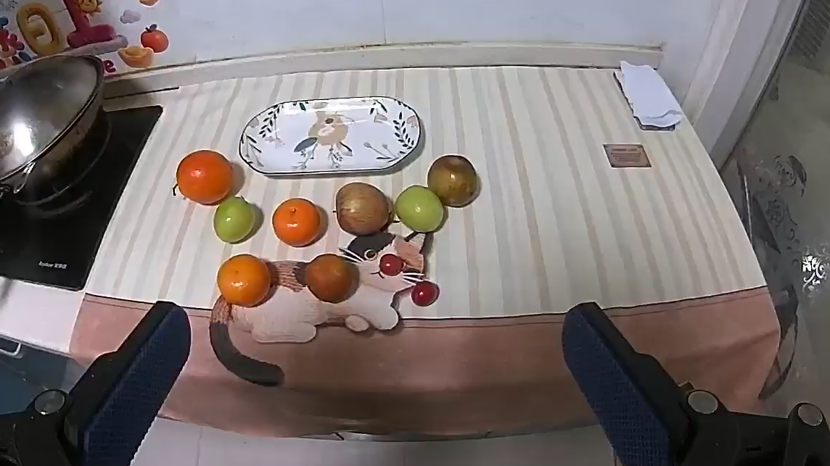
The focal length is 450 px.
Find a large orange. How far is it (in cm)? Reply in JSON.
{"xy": [203, 173], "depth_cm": 59.9}
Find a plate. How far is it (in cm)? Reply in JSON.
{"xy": [348, 134], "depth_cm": 69.3}
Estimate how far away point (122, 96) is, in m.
0.85
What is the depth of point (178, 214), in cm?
62.8
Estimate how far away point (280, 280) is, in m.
0.54
